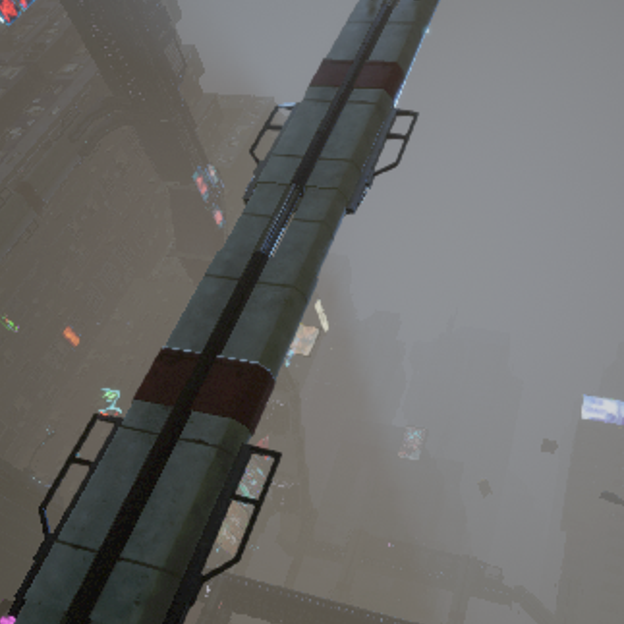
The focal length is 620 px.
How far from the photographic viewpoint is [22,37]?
6254 centimetres

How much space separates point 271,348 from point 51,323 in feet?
175

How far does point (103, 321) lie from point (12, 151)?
18.0 meters

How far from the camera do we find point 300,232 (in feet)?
42.1

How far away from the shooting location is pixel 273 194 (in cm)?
1378

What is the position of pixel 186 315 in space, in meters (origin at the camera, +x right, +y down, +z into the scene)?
(-2.25, 0.16, 12.08)

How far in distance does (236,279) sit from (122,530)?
16.5 feet

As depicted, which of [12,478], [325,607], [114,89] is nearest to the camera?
[325,607]

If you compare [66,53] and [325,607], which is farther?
[66,53]

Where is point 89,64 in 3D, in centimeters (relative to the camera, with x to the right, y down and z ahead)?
(-1914, -2153, 6163)

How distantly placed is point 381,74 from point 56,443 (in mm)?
60778

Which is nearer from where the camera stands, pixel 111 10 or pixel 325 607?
pixel 325 607

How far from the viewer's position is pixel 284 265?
40.4ft

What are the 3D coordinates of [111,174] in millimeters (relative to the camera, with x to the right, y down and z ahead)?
(-18235, -12352, 63383)

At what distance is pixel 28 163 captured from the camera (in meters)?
54.5

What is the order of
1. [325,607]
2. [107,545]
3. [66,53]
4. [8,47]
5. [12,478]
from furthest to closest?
[8,47]
[66,53]
[12,478]
[325,607]
[107,545]

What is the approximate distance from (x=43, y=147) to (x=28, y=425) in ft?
79.0

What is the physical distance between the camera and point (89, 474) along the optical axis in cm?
1075

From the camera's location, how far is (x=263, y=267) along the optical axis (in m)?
12.5

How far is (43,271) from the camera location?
57.2 metres

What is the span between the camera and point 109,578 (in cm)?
915

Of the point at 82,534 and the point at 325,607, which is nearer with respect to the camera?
the point at 82,534

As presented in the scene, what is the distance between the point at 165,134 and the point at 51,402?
88.8 feet
